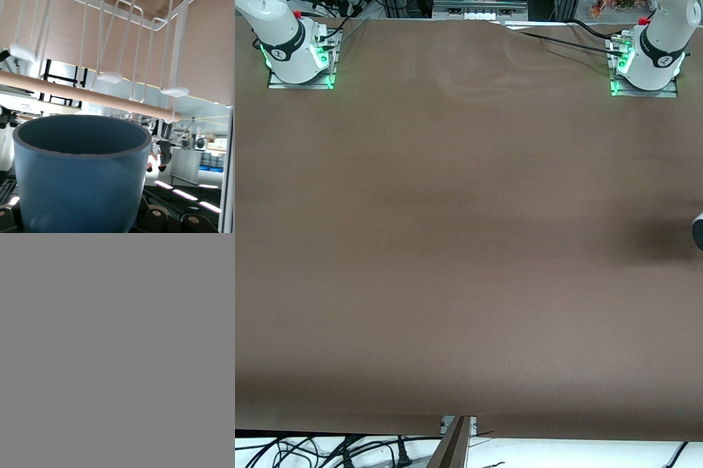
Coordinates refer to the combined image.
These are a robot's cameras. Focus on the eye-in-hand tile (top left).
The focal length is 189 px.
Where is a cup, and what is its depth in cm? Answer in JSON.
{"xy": [80, 174], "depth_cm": 7.5}
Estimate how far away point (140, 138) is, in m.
0.114
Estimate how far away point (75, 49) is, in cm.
47.6
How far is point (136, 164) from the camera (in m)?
0.084
